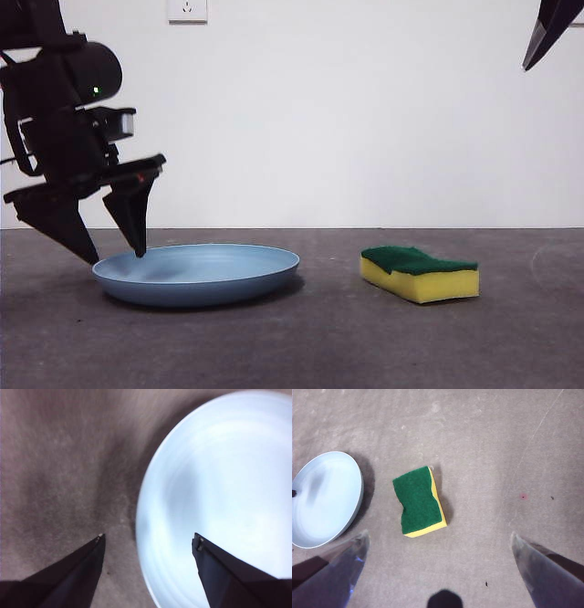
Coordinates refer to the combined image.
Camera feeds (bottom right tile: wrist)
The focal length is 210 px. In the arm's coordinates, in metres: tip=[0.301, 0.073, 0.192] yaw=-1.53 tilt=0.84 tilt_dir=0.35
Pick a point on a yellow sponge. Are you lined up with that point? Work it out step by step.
Yellow sponge: pixel (420, 502)
Going straight down, the gripper lands at: (481, 565)
Error right in the image ≈ -0.081 m
Error up in the image ≈ 0.091 m
Image right, in the arm's axes = (cos(yaw), sin(yaw)) = (cos(-1.53), sin(-1.53)) = (0.041, -0.999)
Image up, in the arm's axes = (-sin(yaw), cos(yaw)) = (0.999, 0.041)
Move = error right × image right + error up × image up = -0.081 × (0.041, -0.999) + 0.091 × (0.999, 0.041) = (0.088, 0.085) m
New position = tip + move = (0.301, 0.073) + (0.088, 0.085) = (0.389, 0.158) m
Distance to move = √(0.088² + 0.085²) = 0.122 m
Lined up (within 0.02 m)? 0.122 ≥ 0.02, so no
